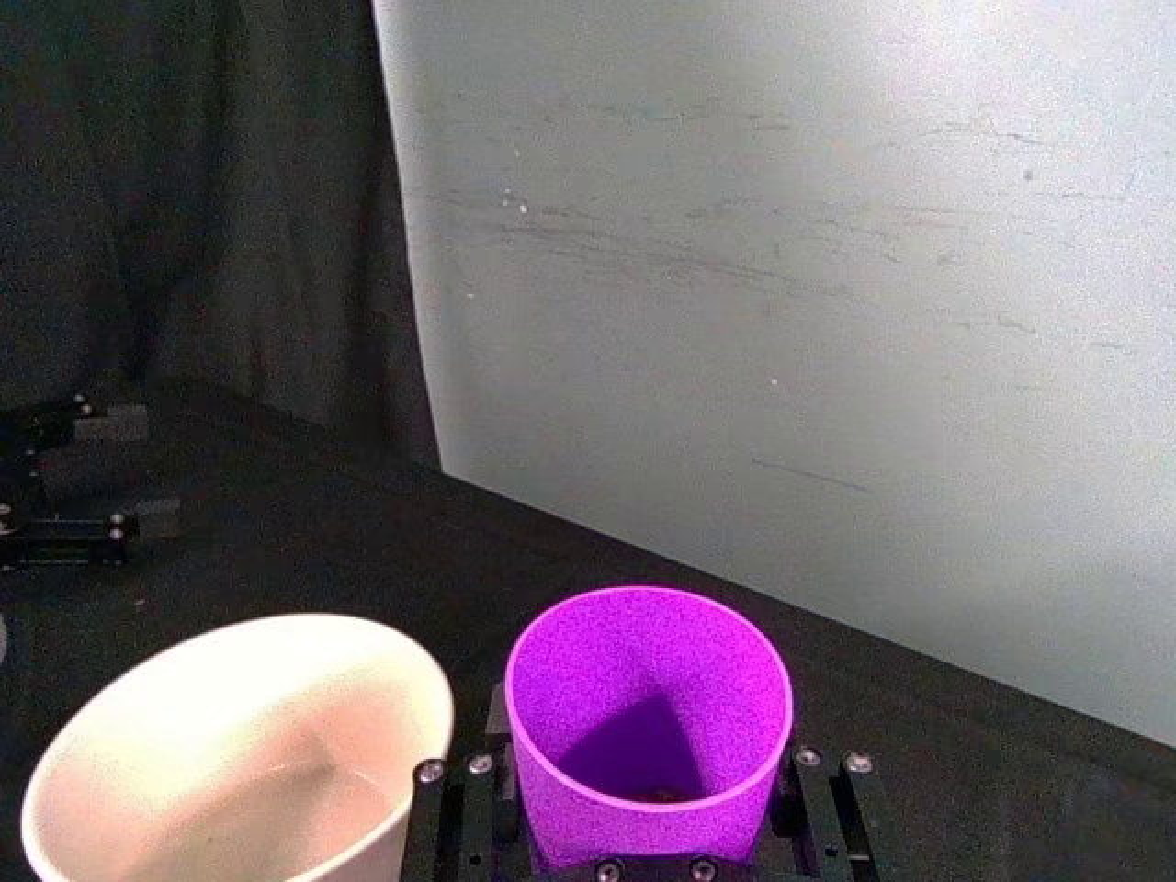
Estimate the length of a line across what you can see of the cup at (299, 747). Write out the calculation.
True span ≈ 13.5 cm
Endpoints: (50, 747), (447, 747)
Span in pixels = 447 - 50 = 397 px
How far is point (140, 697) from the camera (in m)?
0.28
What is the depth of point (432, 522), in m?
0.54
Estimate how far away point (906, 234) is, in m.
0.62
